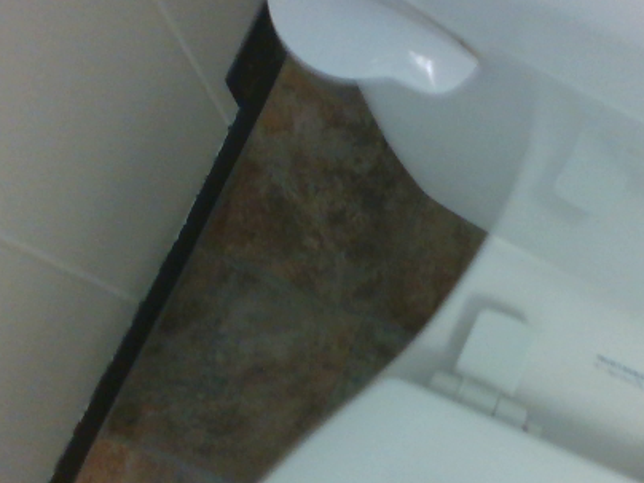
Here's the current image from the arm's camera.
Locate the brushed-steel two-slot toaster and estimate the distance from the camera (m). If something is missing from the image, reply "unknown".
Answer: unknown
closer one? the brown mottled floor at pixel (298,303) / the point at (74,37)
If something is missing from the image, reply "unknown".
Answer: The point at (74,37)
Need to know if the point at (118,329) is further from the camera than the point at (459,169). Write 1 for yes and 0 for no.
Answer: 1
